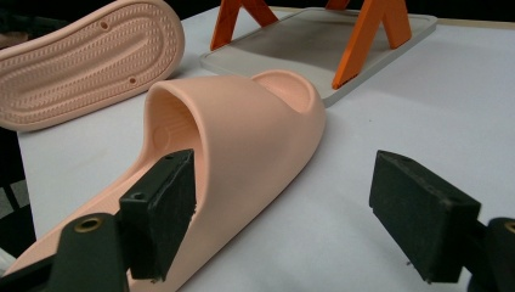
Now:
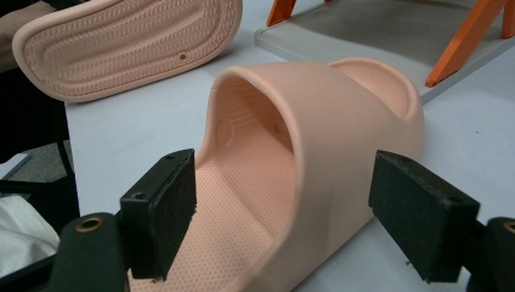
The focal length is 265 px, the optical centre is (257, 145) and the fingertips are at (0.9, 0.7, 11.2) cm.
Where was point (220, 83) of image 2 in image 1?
[151, 96]
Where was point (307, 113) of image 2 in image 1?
[213, 114]
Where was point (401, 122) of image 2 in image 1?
[299, 115]
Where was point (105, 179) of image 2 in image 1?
[59, 195]
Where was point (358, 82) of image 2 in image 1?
[270, 88]
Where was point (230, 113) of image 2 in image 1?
[165, 121]
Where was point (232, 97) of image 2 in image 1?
[165, 108]
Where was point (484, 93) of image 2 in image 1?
[378, 91]
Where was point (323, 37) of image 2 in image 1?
[258, 56]
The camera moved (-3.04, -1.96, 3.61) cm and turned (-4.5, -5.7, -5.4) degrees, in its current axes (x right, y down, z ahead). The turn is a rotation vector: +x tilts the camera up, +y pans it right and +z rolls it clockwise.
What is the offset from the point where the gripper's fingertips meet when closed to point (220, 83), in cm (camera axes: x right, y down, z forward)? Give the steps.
In image 1: (151, 96)
Lens distortion: small
With the camera's turn undone = (151, 96) rotated by (4.5, 5.7, 5.4) degrees = (185, 68)
Shift in x = 185 - 220 = -35 px
Pixels from centre = 185 - 257 = -72 px
Depth = (focal length * move right - pixels from centre * move ahead) / shift = (265 * (-3.04) - (-72) * 3.61) / (-35) = (-805.6 - (-259.92)) / (-35) = -545.68 / (-35) = 15.6 cm
Right of the camera = (x - centre x) * depth / focal length = (220 - 257) * 15.6 / 265 = -2.2 cm
Down from the camera = (y - centre y) * depth / focal length = (83 - 145) * 15.6 / 265 = -3.6 cm
Offset = (right, down, depth) - fingertips = (-2.2, -3.6, 15.6) - (0.9, 0.7, 11.2) = (-3.1, -4.3, 4.4) cm
Would the fingertips close on that exact spot? no
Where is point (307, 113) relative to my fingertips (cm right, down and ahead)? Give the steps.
In image 1: (213, 114)
Lens distortion: small
With the camera's turn undone = (213, 114) rotated by (4.5, 5.7, 5.4) degrees = (243, 90)
Shift in x = 243 - 307 = -64 px
Pixels from centre = 243 - 257 = -14 px
Depth = (focal length * move right - pixels from centre * move ahead) / shift = (265 * (-3.04) - (-14) * 3.61) / (-64) = (-805.6 - (-50.54)) / (-64) = -755.06 / (-64) = 11.8 cm
Right of the camera = (x - centre x) * depth / focal length = (307 - 257) * 11.8 / 265 = 2.2 cm
Down from the camera = (y - centre y) * depth / focal length = (113 - 145) * 11.8 / 265 = -1.4 cm
Offset = (right, down, depth) - fingertips = (2.2, -1.4, 11.8) - (0.9, 0.7, 11.2) = (1.3, -2.1, 0.6) cm
Would the fingertips close on that exact spot? no
